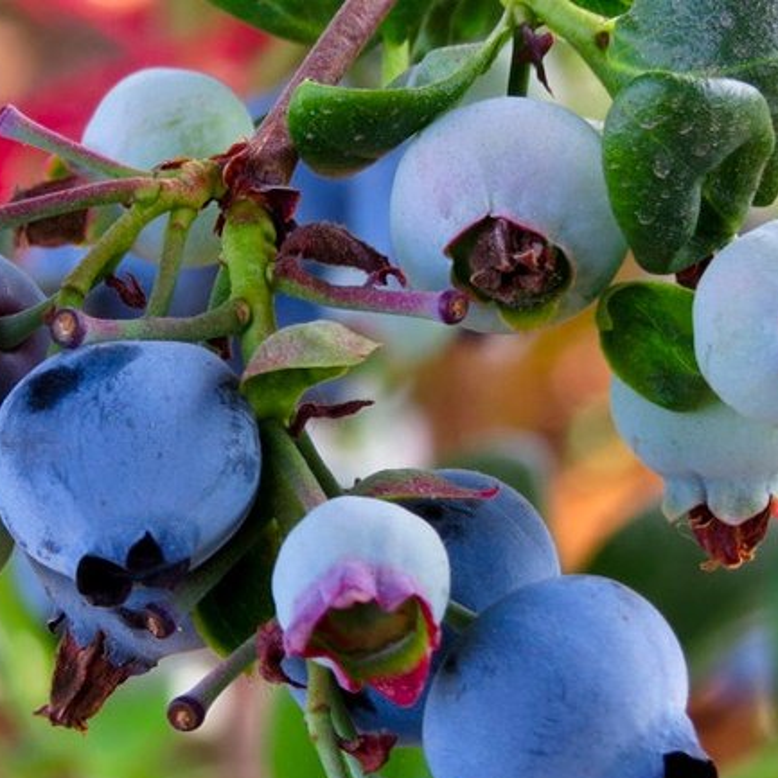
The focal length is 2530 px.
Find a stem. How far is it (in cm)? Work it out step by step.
Pixel: (148, 326)
Opposite edges: (51, 329), (248, 320)
Apparent size = sqrt((248 - 51)^2 + (329 - 320)^2) = 197 px
Real size ≈ 1.1 cm
Depth = focal length * real size / apparent size = 2530 * 1.1 / 197 = 14.1 cm
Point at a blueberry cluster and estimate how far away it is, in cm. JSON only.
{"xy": [256, 507], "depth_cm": 14.0}
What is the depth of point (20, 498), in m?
0.133
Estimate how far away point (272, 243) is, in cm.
14.0
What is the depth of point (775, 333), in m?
0.129
